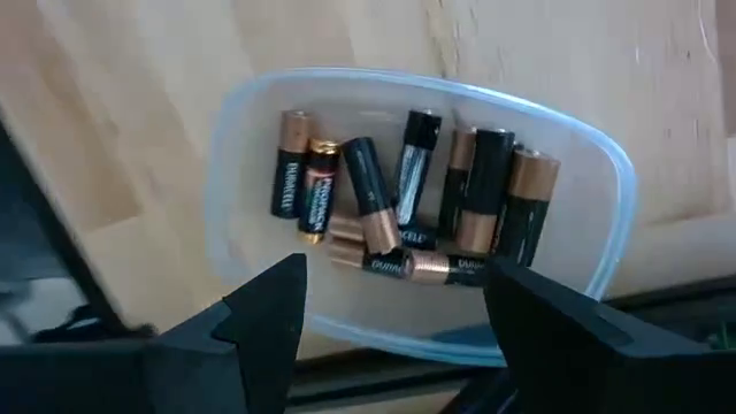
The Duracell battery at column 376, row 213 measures 0.013 meters across.
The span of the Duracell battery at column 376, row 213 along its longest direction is 0.051 meters.
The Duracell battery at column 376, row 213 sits 0.161 meters from the camera.
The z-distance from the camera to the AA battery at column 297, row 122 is 0.162 meters.
